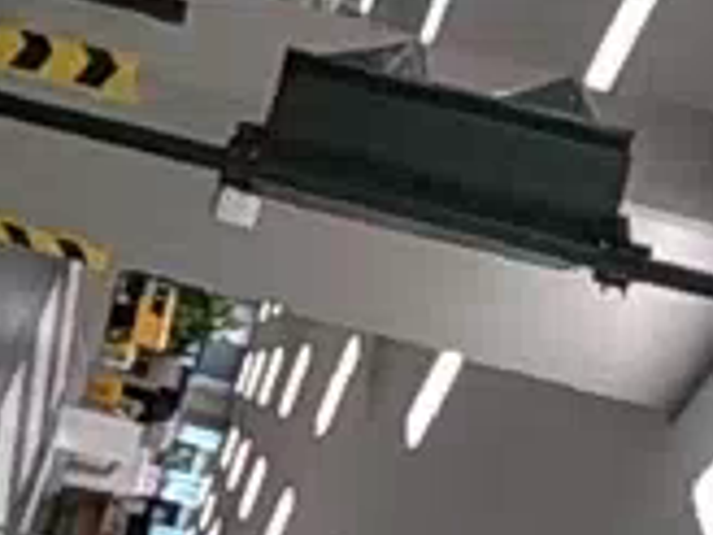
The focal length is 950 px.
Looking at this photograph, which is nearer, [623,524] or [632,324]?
[632,324]

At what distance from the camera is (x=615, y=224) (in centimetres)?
200.3

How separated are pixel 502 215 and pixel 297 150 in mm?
429

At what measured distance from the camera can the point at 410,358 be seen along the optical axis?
647.1cm

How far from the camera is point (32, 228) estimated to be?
2878 millimetres

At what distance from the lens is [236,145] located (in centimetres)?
188.0

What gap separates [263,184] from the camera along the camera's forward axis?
190.1 cm

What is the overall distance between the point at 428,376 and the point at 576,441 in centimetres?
213.5

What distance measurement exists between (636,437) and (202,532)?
7933 millimetres

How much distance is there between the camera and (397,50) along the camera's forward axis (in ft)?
7.07

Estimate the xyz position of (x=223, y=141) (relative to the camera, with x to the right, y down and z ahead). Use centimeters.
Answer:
(-38.1, -35.8, 265.7)

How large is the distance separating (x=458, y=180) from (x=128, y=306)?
7727mm

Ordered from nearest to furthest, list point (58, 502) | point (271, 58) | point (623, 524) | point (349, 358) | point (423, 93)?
1. point (423, 93)
2. point (271, 58)
3. point (623, 524)
4. point (349, 358)
5. point (58, 502)

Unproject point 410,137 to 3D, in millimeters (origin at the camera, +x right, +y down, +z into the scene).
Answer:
(98, -259, 1929)

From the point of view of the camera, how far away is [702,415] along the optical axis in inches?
121.93

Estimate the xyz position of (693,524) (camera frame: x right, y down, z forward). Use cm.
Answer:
(96.0, 75.2, 298.4)

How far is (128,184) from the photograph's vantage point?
2770 millimetres

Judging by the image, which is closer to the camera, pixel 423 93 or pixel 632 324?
pixel 423 93

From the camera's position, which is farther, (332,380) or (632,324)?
(332,380)

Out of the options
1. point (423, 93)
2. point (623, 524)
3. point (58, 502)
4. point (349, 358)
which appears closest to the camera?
point (423, 93)

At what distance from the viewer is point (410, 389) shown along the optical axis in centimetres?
635.3

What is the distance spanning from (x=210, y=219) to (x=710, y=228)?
4.541 feet

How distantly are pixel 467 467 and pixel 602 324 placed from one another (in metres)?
2.12
